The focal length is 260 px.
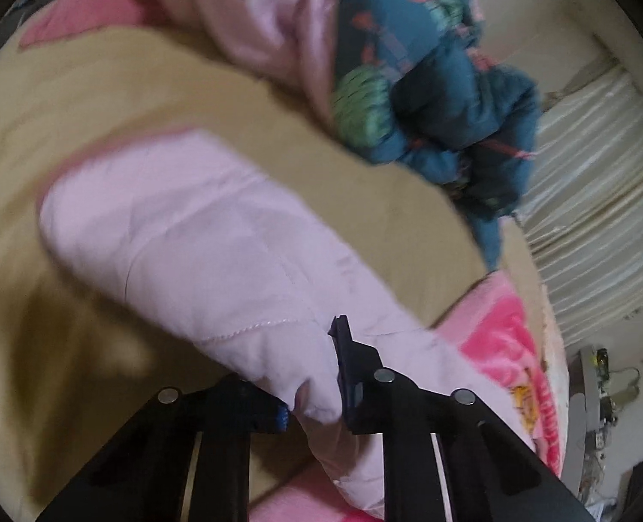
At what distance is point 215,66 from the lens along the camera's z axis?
0.275m

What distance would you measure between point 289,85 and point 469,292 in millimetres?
421

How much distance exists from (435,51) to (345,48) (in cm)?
15.4

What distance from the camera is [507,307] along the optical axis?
37.7cm

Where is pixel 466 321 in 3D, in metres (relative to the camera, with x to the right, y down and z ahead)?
(0.195, 0.081, 0.310)

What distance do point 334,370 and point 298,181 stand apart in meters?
0.215

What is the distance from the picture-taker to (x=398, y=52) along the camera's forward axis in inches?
9.56

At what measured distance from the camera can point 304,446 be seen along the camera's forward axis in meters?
0.139

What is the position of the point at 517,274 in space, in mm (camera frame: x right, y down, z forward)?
(644, 45, 692)

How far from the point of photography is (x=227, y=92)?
10.37 inches

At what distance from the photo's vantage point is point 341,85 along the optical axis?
0.275 metres

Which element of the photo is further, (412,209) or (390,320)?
(412,209)

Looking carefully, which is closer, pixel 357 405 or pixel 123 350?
pixel 357 405

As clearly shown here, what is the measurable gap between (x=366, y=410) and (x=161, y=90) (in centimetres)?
32.2

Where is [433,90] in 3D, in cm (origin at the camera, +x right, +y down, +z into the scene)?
(17.6, -26.7, 32.4)

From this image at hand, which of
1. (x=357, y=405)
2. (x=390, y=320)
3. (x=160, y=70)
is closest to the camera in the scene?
(x=357, y=405)

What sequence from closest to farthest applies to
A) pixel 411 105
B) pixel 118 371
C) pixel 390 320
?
pixel 118 371
pixel 390 320
pixel 411 105

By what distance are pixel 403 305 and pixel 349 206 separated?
0.406 ft

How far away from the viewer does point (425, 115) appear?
379 mm

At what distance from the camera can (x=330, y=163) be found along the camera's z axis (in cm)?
31.0

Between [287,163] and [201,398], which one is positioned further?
[287,163]

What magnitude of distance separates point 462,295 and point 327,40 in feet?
1.335

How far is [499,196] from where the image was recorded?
454 mm
